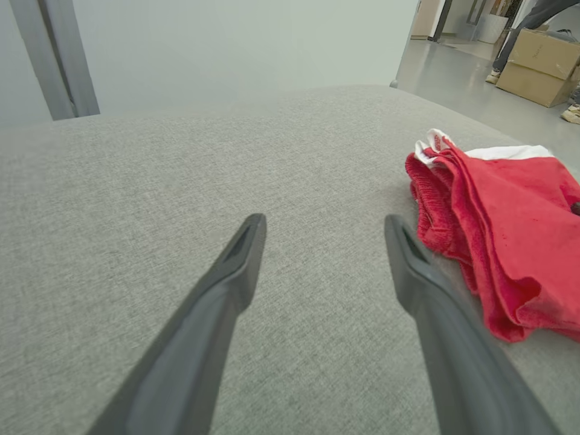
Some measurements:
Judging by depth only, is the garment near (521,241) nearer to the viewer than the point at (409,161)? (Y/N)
Y
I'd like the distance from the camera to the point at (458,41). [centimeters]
Roughly 348.9 cm from the viewpoint.
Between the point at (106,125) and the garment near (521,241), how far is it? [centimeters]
roughly 37.1 cm
